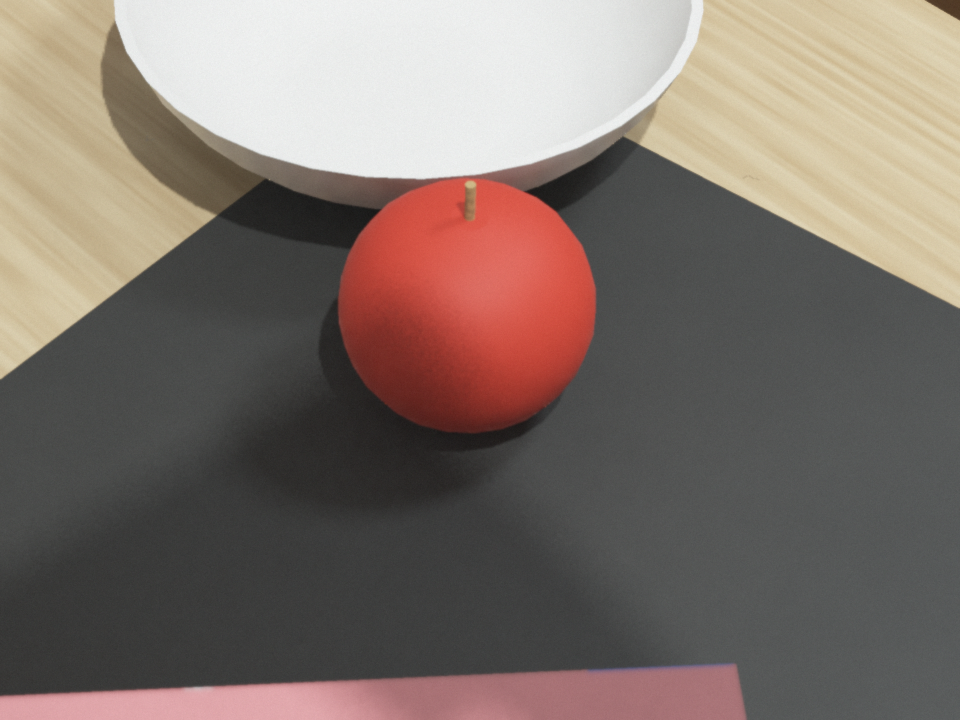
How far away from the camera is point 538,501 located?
538mm

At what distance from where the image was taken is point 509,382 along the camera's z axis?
20.49 inches

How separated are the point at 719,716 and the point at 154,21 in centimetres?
39.0

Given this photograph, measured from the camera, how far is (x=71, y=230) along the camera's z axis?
0.601m

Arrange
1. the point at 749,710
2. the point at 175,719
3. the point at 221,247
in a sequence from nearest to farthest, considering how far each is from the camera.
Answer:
the point at 175,719, the point at 749,710, the point at 221,247

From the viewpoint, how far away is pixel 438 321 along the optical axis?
514 mm

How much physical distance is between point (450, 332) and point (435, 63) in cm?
15.5

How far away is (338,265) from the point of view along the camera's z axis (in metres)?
0.593

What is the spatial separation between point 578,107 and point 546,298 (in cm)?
12.4

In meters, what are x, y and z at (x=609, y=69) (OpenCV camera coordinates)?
(0.036, -0.081, 0.632)

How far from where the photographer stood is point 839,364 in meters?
0.573

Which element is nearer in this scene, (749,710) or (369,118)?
(749,710)

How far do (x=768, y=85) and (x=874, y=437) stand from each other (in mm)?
138

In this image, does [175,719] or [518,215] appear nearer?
[175,719]

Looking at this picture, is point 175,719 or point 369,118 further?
point 369,118

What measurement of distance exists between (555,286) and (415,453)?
58 mm

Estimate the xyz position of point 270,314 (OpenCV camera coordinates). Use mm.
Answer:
(-54, -12, 580)

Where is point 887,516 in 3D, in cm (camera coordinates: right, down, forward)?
(9.7, 3.7, 53.8)

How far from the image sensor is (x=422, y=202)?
1.735 ft

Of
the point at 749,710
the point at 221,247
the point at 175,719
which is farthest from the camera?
the point at 221,247

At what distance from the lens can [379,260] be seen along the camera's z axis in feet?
1.716

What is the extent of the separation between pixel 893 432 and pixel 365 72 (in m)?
0.189

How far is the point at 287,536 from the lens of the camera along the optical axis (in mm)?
529
